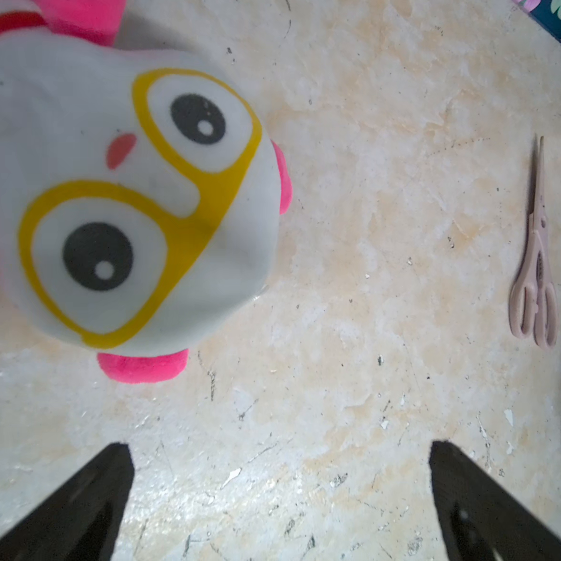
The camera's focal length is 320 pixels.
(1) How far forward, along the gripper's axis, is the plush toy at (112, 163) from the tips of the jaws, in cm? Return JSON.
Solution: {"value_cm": 4.1}
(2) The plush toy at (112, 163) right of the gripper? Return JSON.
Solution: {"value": false}
